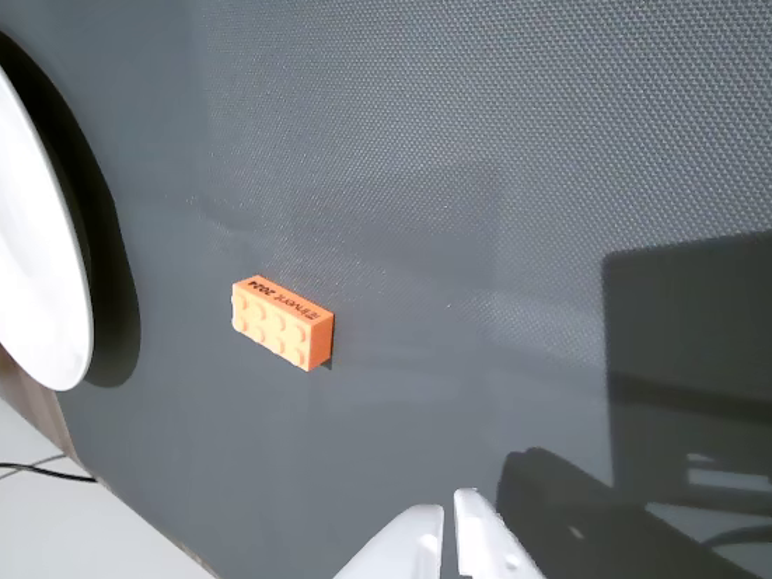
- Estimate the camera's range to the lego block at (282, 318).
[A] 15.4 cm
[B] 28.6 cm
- A
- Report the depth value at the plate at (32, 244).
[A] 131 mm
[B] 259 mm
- B
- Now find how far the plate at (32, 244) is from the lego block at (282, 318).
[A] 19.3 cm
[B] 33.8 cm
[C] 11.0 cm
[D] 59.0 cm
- A
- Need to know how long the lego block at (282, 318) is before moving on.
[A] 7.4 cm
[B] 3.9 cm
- B
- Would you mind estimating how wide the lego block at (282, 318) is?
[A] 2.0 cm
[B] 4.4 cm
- A
